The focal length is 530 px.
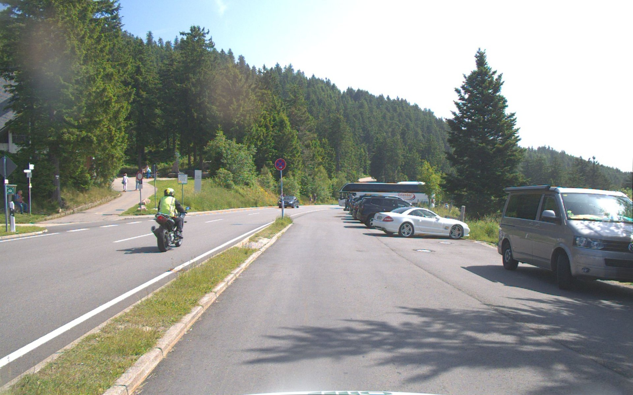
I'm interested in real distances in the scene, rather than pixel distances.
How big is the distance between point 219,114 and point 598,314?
72255mm

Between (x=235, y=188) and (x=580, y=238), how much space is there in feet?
194

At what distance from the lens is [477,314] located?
7148 mm

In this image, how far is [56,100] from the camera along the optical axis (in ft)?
113

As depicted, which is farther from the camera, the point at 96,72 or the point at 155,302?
the point at 96,72

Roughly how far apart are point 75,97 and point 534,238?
108 feet

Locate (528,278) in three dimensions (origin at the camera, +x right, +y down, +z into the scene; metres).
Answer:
(4.41, 1.73, 11.35)

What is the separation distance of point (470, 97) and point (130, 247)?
27581 millimetres

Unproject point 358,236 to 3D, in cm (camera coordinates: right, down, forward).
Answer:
(156, 166, 2222)

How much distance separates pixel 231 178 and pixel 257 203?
6.06 meters

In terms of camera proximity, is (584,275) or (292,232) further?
(292,232)

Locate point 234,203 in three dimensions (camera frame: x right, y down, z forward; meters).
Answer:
(-9.93, 0.99, 60.34)

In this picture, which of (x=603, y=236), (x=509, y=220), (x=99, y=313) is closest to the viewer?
(x=99, y=313)

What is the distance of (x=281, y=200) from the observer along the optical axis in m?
76.7

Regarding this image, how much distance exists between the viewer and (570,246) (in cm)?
1017

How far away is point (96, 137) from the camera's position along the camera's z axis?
3596 cm

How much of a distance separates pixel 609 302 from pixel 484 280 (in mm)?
2371

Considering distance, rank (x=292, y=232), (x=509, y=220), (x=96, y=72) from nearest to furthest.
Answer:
1. (x=509, y=220)
2. (x=292, y=232)
3. (x=96, y=72)

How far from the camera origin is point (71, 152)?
119 ft

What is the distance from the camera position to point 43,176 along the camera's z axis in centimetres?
3517

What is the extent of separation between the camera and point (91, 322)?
628cm

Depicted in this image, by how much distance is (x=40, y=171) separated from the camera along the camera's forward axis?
3862cm
